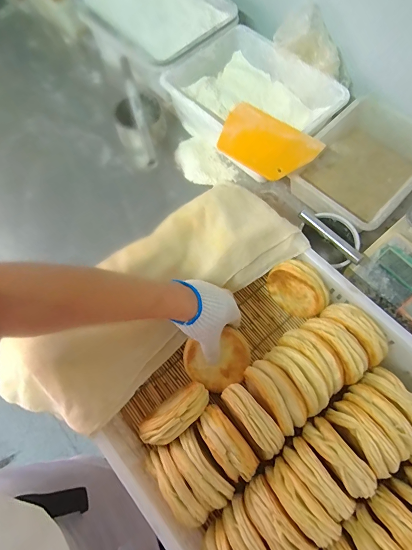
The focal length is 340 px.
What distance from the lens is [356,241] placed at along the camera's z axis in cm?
59.6

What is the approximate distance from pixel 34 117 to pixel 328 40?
748mm

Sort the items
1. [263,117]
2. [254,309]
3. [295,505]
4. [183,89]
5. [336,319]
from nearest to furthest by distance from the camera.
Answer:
[295,505] < [336,319] < [254,309] < [263,117] < [183,89]

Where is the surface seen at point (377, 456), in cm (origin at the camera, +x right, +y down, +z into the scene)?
(21.6, 22.8, 42.2)

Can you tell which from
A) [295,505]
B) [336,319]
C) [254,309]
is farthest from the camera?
[254,309]

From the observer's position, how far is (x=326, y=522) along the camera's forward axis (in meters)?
0.405

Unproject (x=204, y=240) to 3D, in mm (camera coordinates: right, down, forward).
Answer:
(-2, -56, 547)

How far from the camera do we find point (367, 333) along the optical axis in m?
0.487

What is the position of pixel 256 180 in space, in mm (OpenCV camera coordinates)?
(114, -213, 755)

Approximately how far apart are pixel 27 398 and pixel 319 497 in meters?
0.422

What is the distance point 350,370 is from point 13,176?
2.724ft

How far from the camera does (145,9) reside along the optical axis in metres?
0.890

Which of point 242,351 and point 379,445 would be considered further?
point 242,351

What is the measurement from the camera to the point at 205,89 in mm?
823

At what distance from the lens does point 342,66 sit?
744 mm

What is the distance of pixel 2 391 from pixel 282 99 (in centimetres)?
83.3

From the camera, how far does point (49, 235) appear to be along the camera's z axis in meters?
0.742

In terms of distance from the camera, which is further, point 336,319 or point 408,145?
point 408,145

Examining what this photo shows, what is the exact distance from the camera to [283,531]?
404 millimetres

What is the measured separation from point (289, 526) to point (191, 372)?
23.2cm

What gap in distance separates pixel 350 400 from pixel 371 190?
17.49 inches

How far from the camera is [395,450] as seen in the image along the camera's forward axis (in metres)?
0.432

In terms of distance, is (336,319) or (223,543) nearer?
(223,543)
